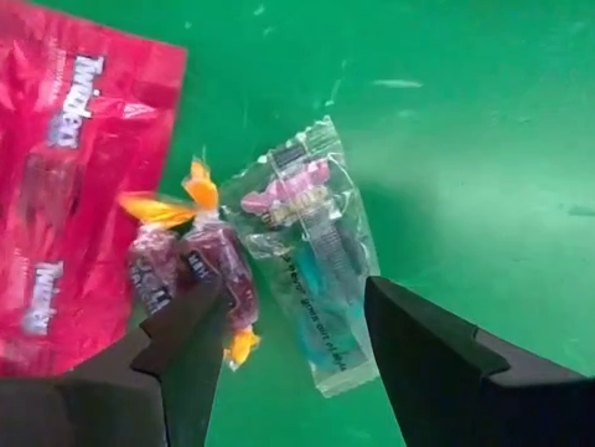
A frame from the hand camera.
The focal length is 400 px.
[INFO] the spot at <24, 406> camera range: 3.2 centimeters
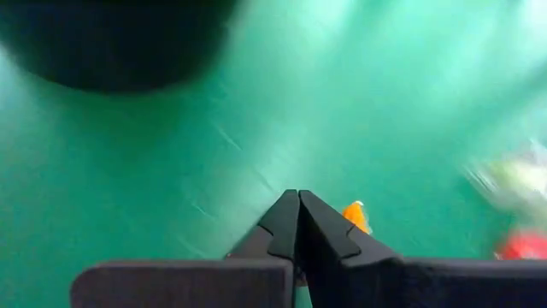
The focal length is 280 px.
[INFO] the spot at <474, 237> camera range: 12.9 centimeters
